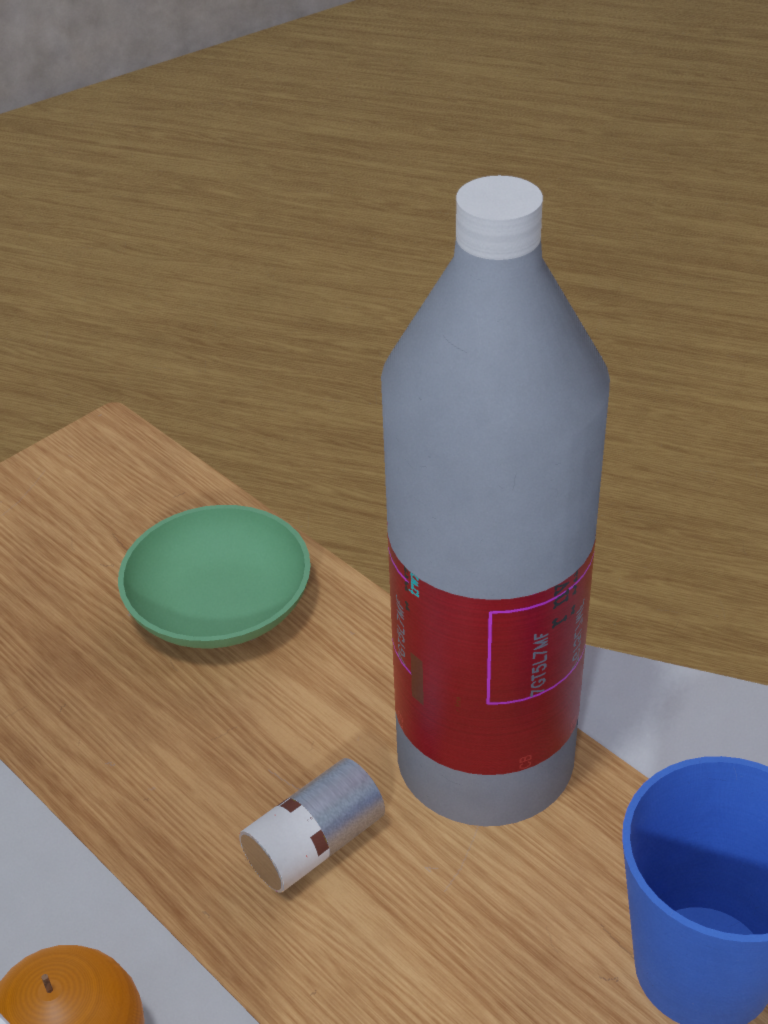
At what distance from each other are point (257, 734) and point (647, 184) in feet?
6.709

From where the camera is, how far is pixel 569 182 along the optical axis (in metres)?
2.570

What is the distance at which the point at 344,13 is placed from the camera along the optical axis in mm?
3148

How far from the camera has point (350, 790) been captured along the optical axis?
648mm

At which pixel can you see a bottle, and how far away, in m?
(492, 518), 0.534 m

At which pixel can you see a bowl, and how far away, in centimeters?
[214,575], 79.3 centimeters

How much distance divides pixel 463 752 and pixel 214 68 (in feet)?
8.472

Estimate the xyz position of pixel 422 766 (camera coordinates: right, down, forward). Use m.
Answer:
(0.018, 0.119, 0.659)

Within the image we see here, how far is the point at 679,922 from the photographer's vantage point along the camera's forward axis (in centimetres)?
52.5

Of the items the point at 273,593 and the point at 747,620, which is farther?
the point at 747,620

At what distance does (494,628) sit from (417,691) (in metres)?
0.066

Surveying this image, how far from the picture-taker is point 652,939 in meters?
0.555

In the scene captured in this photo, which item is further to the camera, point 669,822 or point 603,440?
point 669,822

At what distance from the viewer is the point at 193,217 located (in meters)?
2.523

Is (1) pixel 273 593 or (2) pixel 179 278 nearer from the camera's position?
(1) pixel 273 593

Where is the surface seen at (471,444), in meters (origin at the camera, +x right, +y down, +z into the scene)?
(0.032, -0.025, 0.512)

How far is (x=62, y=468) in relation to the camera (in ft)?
2.862

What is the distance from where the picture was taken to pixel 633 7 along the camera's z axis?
312.0cm

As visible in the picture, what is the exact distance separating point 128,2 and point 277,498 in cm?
142.0
